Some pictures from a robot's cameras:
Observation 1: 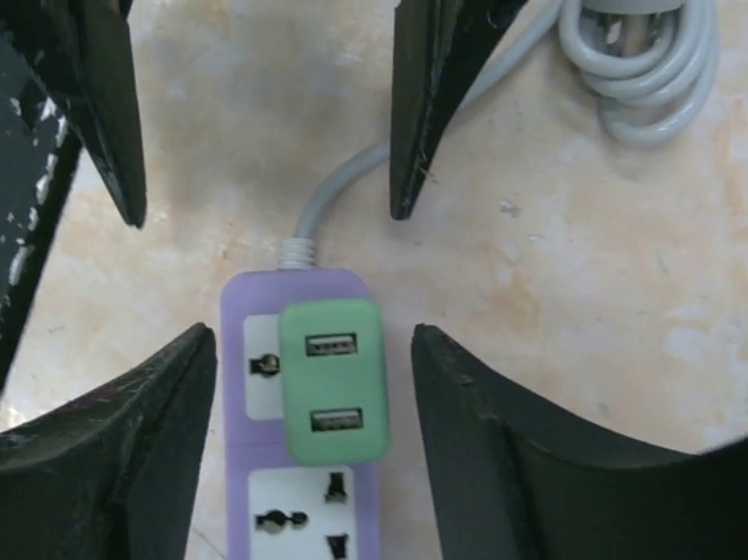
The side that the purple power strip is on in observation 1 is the left.
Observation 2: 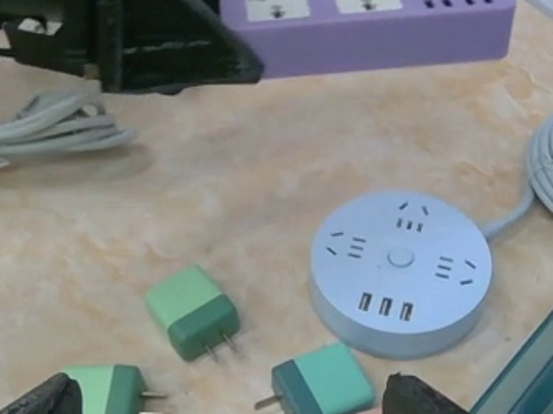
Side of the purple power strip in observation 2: right.
